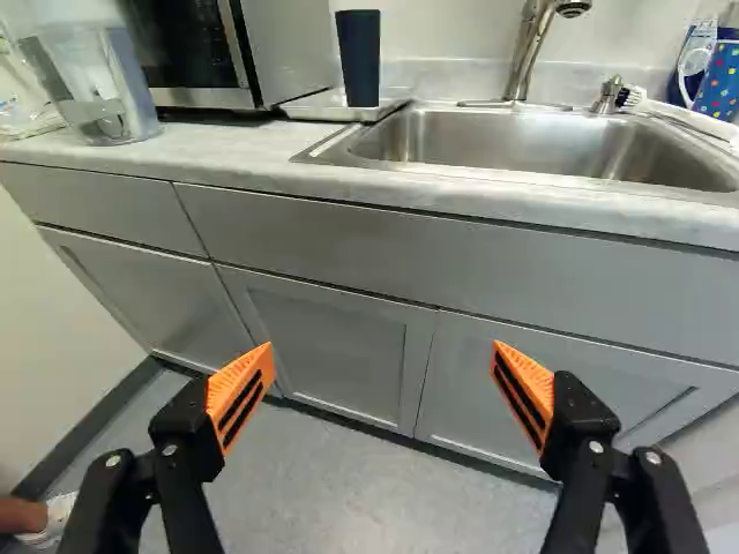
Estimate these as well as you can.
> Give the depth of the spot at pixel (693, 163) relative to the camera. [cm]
40.5 cm or so.
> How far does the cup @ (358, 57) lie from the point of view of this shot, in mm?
500 mm.
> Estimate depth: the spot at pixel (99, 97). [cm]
It's roughly 45.2 cm from the lens.
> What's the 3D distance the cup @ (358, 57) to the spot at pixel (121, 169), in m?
Around 0.478 m, point to point.
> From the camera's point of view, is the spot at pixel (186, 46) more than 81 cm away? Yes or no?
No
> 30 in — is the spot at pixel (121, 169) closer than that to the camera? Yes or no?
Yes
